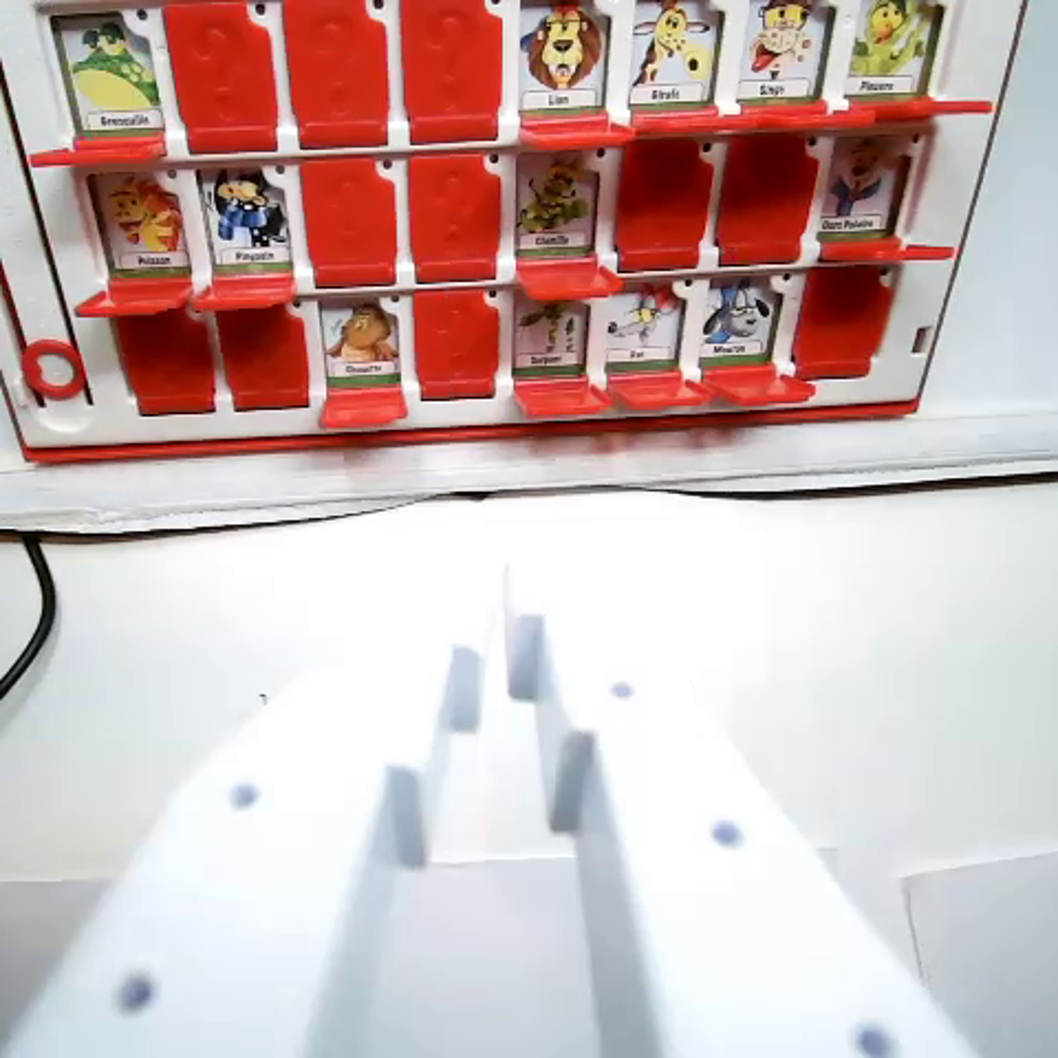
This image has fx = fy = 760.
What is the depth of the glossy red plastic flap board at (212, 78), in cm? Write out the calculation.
Physical size: about 2.7 cm
Edge pixels: (176, 83), (272, 72)
Size in the image = sqrt((272 - 176)^2 + (83 - 72)^2) = 97 px
Depth = focal length * physical size / size in the image = 760 * 2.7 / 97 = 21.2 cm
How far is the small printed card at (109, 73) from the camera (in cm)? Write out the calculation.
Physical size: about 2.6 cm
Edge pixels: (66, 82), (153, 65)
Size in the image = sqrt((153 - 66)^2 + (82 - 65)^2) = 89 px
Depth = focal length * physical size / size in the image = 760 * 2.6 / 89 = 22.2 cm
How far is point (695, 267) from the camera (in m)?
0.246
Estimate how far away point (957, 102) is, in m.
0.208
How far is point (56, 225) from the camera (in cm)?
23.2
